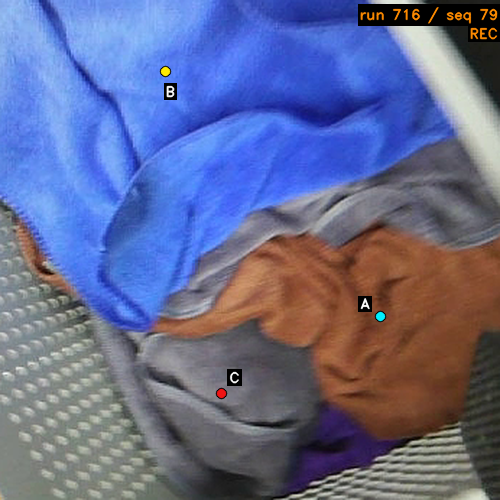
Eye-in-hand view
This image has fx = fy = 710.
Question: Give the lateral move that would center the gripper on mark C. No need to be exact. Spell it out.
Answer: right two centimetres

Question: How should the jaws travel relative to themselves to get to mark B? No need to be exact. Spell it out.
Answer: left one centimetre / up zero centimetres / forward twenty-six centimetres

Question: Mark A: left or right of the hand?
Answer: right

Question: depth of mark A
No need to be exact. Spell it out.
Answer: thirty-six centimetres

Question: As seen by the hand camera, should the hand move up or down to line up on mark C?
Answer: down

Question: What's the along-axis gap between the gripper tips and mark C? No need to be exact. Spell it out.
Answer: twenty-two centimetres

